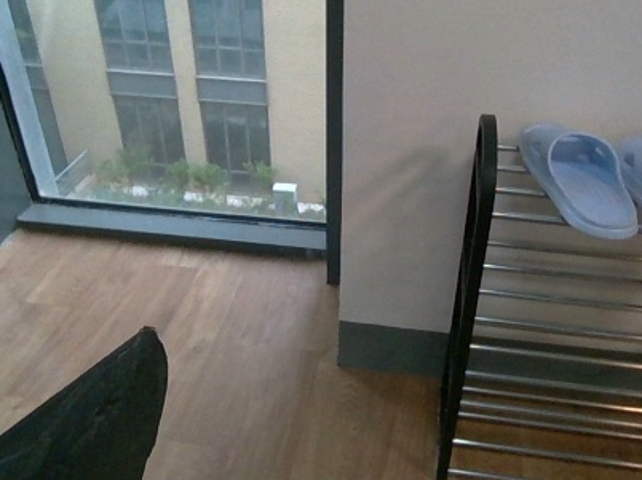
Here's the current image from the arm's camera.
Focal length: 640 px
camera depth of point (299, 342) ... 122 centimeters
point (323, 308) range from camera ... 130 centimeters
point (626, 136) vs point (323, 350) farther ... Point (323, 350)
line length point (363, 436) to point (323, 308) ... 32 centimeters
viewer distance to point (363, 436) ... 104 centimeters
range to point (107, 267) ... 144 centimeters
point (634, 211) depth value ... 64 centimeters
